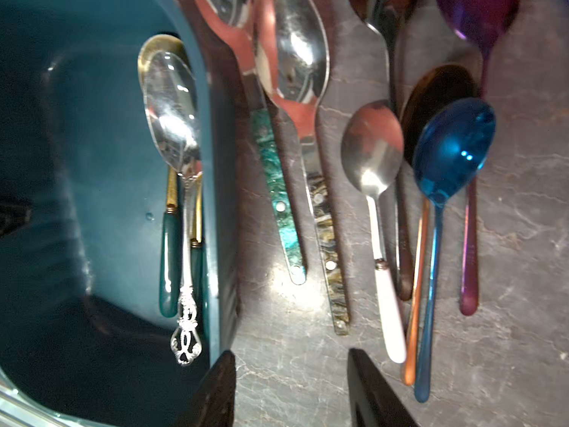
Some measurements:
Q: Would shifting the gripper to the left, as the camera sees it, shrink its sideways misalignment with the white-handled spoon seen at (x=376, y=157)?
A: no
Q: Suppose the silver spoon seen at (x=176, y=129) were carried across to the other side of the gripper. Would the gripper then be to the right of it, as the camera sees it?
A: no
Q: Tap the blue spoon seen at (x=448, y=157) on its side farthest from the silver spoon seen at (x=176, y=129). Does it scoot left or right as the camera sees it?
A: left
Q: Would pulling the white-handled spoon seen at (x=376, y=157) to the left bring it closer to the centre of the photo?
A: yes
